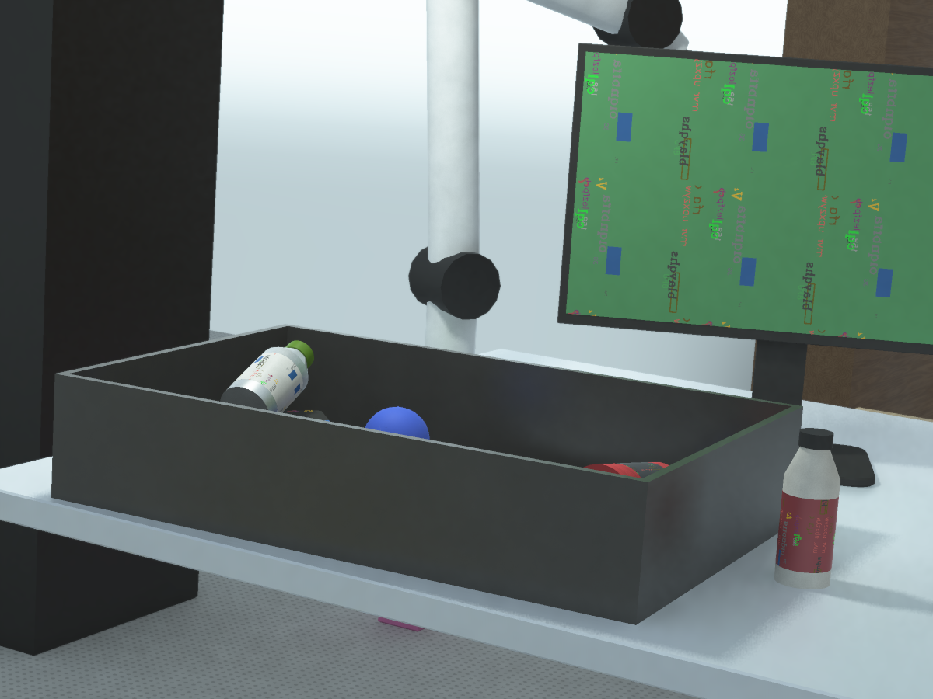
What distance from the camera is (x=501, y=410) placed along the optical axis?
2.100 metres

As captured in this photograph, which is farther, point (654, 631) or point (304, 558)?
point (304, 558)

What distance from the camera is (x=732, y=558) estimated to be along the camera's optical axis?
1824 mm

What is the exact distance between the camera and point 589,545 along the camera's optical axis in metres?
1.635

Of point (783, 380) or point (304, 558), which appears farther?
point (783, 380)

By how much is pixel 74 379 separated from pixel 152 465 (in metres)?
0.114

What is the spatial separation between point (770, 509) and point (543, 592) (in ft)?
1.106

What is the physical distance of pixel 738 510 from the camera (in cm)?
182.0

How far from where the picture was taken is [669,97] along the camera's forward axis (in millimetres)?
2182

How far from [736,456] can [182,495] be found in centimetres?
50.4

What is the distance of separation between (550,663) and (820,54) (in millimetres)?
1373

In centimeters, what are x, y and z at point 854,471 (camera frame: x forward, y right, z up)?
(218.3, 42.5, -13.3)

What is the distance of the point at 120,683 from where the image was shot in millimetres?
3893

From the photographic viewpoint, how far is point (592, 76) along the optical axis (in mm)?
2189

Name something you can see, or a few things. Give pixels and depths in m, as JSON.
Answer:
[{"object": "monitor", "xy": [753, 206], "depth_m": 2.192}]

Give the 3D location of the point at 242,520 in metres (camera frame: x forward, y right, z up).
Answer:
(1.792, -0.201, -0.154)

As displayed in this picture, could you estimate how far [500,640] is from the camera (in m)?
1.636

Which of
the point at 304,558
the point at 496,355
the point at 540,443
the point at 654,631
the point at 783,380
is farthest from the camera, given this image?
the point at 496,355
